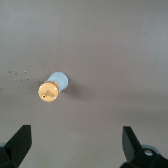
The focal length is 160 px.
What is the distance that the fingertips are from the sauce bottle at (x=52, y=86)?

It measures 262 millimeters.

